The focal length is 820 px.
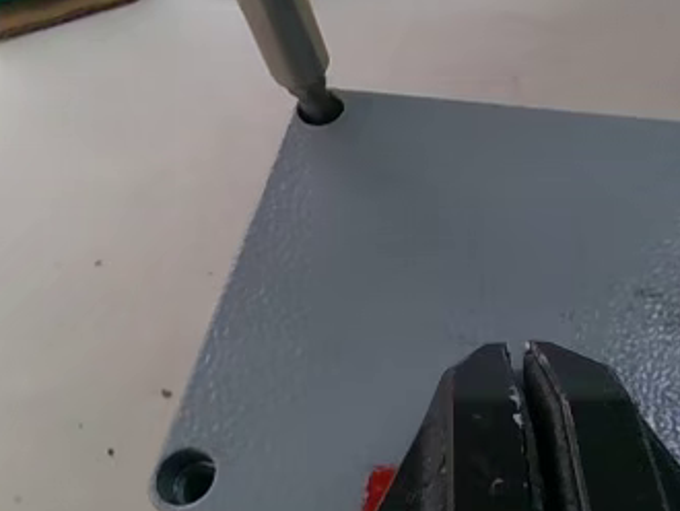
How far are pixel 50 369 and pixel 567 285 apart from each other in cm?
12.0

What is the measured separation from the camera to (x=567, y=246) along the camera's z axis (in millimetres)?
113

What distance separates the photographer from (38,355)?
0.18 meters

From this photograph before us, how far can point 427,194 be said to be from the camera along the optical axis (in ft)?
0.40

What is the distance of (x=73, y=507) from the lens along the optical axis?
0.532ft

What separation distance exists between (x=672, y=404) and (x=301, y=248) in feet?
0.18

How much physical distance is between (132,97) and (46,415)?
0.09 meters

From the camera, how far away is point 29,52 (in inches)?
9.57

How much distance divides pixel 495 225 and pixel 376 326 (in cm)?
2.3

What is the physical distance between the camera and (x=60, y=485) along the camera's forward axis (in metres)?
0.17

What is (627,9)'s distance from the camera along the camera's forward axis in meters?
0.21

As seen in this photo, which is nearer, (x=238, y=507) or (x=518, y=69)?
(x=238, y=507)

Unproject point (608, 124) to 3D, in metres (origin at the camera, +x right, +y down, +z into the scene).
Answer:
(0.042, -0.021, 0.124)

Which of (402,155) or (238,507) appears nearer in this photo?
(238,507)

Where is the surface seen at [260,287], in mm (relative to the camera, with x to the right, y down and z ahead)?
(-11, 5, 118)

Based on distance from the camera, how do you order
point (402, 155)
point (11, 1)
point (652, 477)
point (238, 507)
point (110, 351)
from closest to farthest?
point (652, 477) → point (238, 507) → point (402, 155) → point (110, 351) → point (11, 1)

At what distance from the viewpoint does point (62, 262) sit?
0.649ft

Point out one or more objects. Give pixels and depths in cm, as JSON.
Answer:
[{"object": "small grey plastic box", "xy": [419, 266], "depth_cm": 11.5}, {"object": "flat grey plastic lid", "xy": [489, 256], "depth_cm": 11.4}]
